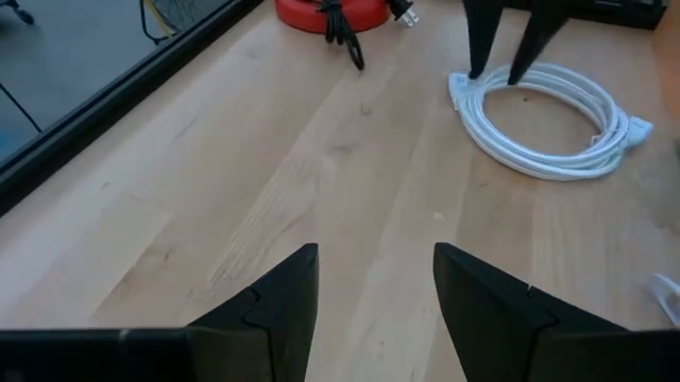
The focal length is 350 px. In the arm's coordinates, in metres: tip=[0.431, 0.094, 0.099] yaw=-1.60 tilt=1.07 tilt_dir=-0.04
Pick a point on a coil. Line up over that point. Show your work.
Coil: at (547, 120)
Where the gripper would land: (359, 353)
Error right in the image ≈ 0.173 m
Error up in the image ≈ 0.193 m
Image right, in the arm's axes = (cos(yaw), sin(yaw)) = (cos(-1.60), sin(-1.60)) = (-0.029, -1.000)
Image up, in the arm's axes = (-sin(yaw), cos(yaw)) = (1.000, -0.029)
Move = error right · image right + error up · image up = 0.173 · (-0.029, -1.000) + 0.193 · (1.000, -0.029) = (0.188, -0.179) m
Target = tip + move = (0.431, 0.094) + (0.188, -0.179) = (0.619, -0.085) m
Length of the move = √(0.188² + (-0.179)²) = 0.260 m
Lined up to begin with (within 0.02 m)? 0.260 ≥ 0.02, so no
